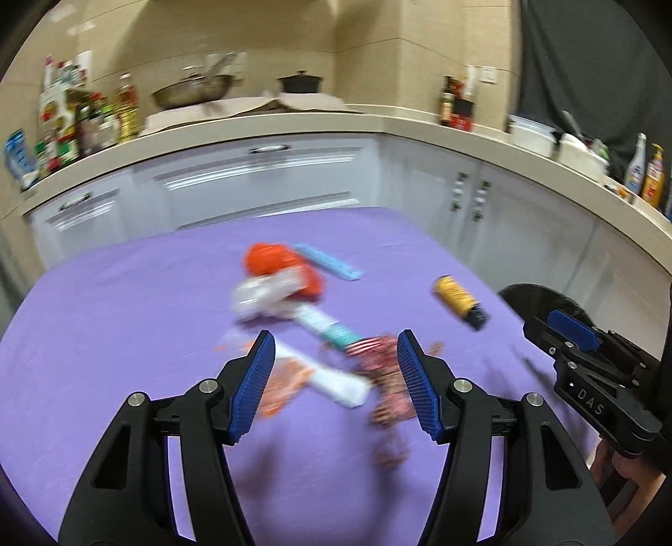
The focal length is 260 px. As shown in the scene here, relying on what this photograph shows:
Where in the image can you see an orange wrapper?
(277,263)

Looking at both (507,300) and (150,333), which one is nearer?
(150,333)

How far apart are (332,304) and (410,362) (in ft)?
0.557

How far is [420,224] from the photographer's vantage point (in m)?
0.822

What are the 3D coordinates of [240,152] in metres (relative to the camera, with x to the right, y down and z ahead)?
(-0.267, -0.328, 0.628)

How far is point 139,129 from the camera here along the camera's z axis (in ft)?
2.072

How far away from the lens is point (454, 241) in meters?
0.719

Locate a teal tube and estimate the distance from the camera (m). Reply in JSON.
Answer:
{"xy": [330, 330], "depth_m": 0.224}

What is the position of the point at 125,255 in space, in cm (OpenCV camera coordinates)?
(-35.2, -2.7, 32.4)

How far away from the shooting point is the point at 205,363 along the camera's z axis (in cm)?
19.5

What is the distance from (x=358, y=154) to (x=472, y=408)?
884mm

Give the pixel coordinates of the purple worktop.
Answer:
(105, 336)

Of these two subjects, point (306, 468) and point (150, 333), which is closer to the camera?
point (306, 468)

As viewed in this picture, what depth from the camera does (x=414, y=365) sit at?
0.092 metres

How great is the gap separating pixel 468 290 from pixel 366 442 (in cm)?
22.3

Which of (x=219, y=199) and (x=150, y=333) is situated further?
(x=219, y=199)

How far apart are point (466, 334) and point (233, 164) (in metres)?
0.684

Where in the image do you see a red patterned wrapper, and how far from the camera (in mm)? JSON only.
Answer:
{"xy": [387, 370], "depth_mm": 179}

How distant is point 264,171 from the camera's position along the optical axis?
0.697 metres

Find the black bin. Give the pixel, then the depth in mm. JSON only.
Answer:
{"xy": [529, 294], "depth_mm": 425}

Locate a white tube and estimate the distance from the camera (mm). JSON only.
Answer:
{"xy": [332, 378], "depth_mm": 185}

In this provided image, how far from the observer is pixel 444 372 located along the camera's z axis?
0.277 feet

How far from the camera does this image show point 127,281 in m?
0.274
